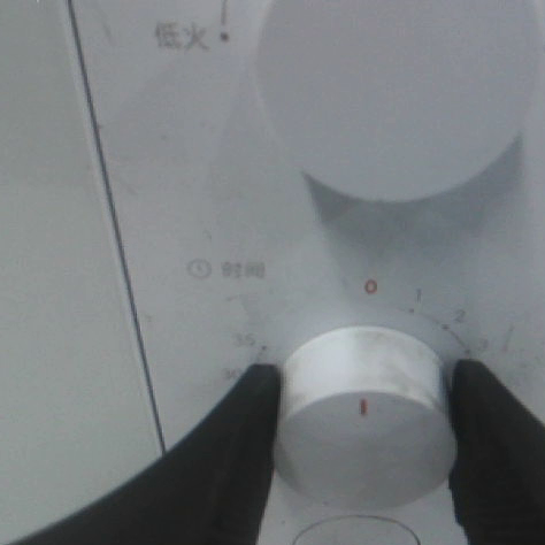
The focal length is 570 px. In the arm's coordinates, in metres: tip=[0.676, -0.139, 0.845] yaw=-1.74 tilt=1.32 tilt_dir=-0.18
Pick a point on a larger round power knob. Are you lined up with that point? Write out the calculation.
Larger round power knob: pixel (393, 93)
Spot straight below the gripper: (359, 403)
Offset right in the picture: about -0.001 m
Offset up in the picture: about -0.008 m, after correcting for the viewing angle (in raw pixels, the point is above the landing spot)
Picture right, in the arm's axes = (cos(yaw), sin(yaw)) = (cos(-1.74), sin(-1.74)) = (-0.168, -0.986)
Picture up, in the arm's axes = (-sin(yaw), cos(yaw)) = (0.986, -0.168)
Move = offset right * picture right + offset up * picture up = -0.001 * (-0.168, -0.986) + (-0.008) * (0.986, -0.168) = (-0.008, 0.002) m
Target = tip + move = (0.676, -0.139) + (-0.008, 0.002) = (0.668, -0.137) m
Length of the move = sqrt((-0.008)^2 + 0.002^2) = 0.008 m
Lined up (within 0.02 m)? 0.008 < 0.02, so yes
